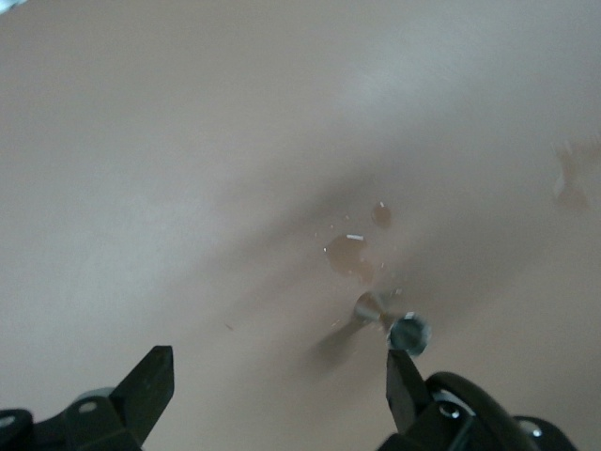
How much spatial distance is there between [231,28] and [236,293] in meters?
0.326

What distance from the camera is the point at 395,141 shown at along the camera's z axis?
48.6 cm

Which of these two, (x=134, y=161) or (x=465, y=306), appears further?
(x=465, y=306)

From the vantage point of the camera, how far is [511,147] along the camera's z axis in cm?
51.8

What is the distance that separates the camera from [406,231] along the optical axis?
49.8 cm

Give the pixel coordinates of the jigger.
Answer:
(387, 322)

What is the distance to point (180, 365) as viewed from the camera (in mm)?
456

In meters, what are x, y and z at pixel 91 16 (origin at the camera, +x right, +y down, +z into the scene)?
(-0.242, -0.243, 0.411)

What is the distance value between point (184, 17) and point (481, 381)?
0.636 metres

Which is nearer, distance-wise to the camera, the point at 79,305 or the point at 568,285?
the point at 79,305

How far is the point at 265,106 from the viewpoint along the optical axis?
0.453 metres

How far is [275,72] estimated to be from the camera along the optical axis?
1.483 feet

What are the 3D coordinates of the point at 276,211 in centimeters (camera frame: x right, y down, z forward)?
(-3.4, -2.2, 46.4)

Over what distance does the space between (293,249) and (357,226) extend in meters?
0.090

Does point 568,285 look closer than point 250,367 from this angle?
No

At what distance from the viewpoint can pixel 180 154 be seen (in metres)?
0.439

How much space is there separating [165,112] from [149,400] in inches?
14.96

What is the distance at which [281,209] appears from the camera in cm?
46.5
